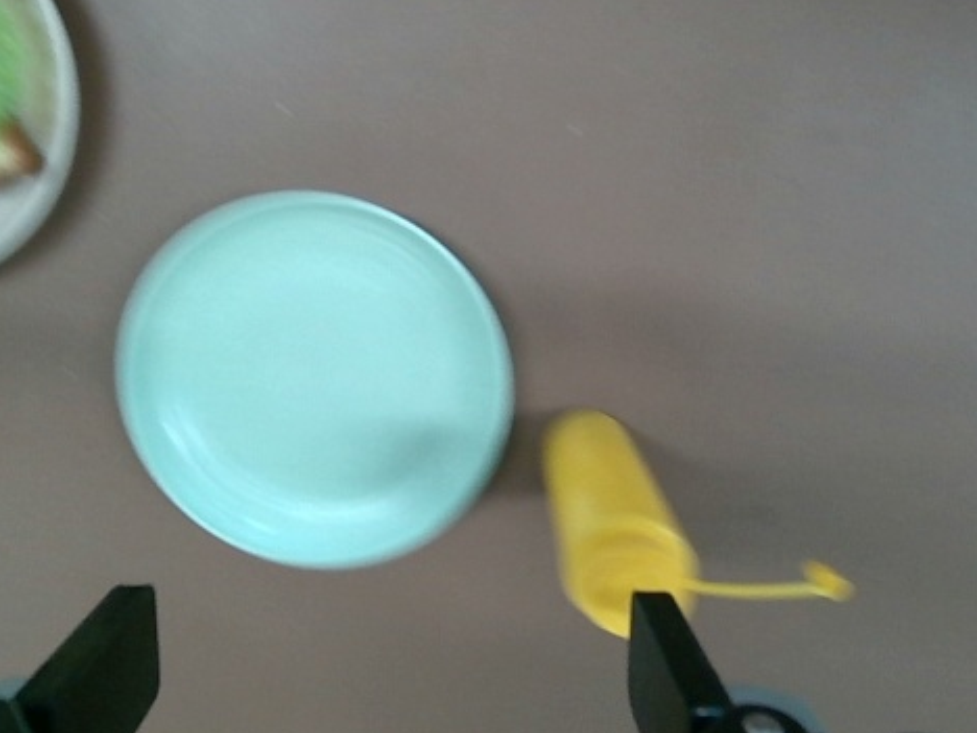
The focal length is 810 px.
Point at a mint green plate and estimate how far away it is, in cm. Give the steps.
Location: (316, 379)
Edge pixels: (117, 380), (510, 380)
Apparent span = 510 − 117 = 393 px
Actual span ≈ 20.2 cm
Depth = focal length × actual span ÷ apparent span = 810 × 20.2 ÷ 393 = 41.6 cm
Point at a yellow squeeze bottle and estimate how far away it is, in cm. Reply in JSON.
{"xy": [623, 541], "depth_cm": 30.7}
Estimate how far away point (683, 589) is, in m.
0.302
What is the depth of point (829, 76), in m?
0.406
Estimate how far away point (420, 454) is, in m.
0.438
